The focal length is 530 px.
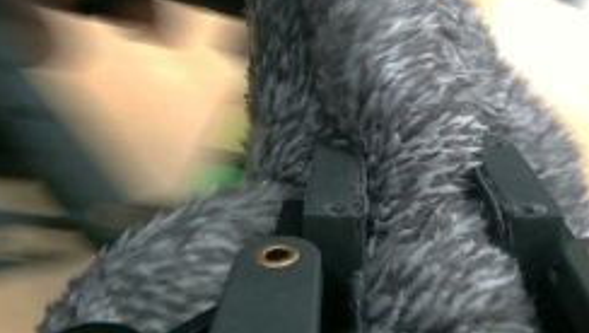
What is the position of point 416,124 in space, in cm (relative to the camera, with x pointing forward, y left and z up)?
(8.7, -2.1, 0.7)

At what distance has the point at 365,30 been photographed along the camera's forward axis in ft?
0.32

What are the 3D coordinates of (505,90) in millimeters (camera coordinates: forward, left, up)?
(106, -45, 16)

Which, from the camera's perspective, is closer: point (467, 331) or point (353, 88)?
point (467, 331)

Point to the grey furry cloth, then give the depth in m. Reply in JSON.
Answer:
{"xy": [389, 59], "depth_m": 0.092}

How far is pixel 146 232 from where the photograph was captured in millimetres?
85

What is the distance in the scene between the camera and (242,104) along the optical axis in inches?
11.93

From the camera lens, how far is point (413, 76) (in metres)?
0.09

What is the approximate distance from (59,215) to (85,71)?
8.57 inches

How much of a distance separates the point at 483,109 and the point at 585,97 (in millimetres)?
356

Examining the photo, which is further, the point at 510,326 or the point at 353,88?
the point at 353,88

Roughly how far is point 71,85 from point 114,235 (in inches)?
8.80

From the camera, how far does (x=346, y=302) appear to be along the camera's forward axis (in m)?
0.08

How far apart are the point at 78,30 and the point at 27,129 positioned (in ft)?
0.81

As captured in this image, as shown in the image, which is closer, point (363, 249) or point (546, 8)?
point (363, 249)

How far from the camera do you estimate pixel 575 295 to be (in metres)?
0.06

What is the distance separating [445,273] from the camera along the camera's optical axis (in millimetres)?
72

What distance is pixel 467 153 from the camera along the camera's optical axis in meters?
0.09
